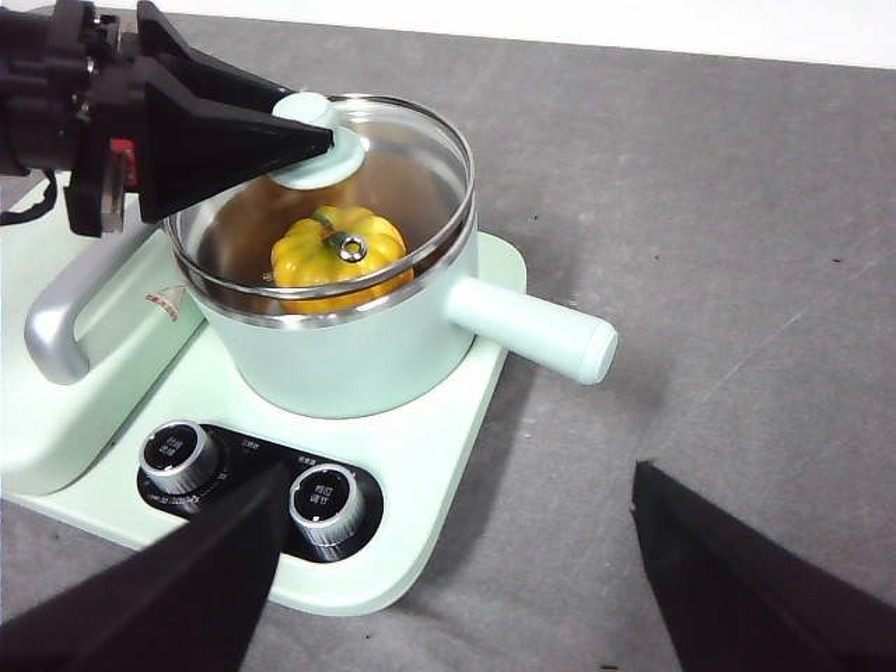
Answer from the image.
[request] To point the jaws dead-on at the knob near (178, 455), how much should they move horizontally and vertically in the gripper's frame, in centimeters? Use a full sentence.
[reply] Aligning the claw with the knob near (178, 455) in the tool frame takes 13.9 cm to the left and 9.7 cm down.
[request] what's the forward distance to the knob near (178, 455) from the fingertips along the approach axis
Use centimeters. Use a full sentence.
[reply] The approach-axis offset between the TCP and the knob near (178, 455) is 16.6 cm.
